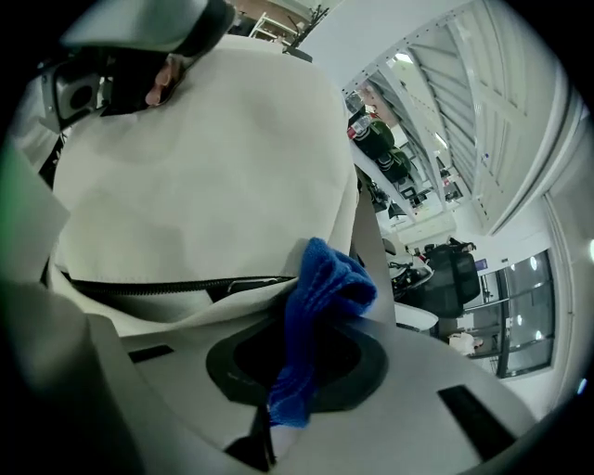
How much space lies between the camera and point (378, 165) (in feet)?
3.385

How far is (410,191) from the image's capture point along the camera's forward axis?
46.56 inches

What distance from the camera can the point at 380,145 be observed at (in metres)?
0.827

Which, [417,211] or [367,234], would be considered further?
[417,211]

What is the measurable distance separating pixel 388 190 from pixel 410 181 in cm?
35.2

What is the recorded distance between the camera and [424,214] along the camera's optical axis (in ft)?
4.852

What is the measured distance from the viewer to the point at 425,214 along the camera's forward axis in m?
1.477

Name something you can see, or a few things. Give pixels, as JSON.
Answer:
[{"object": "black zip", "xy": [158, 286]}]

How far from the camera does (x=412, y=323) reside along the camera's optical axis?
0.515 metres

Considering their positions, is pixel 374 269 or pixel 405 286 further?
pixel 405 286

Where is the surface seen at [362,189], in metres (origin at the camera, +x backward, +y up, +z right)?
(-0.508, 0.196, 0.242)

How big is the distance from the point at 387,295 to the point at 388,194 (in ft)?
3.341

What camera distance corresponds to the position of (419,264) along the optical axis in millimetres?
675

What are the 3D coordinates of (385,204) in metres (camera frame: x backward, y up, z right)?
(-1.481, 0.414, 1.002)

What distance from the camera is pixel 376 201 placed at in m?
1.438

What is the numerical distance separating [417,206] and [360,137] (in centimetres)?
149.9

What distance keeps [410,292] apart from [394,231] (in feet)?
4.741

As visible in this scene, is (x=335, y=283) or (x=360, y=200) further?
(x=360, y=200)
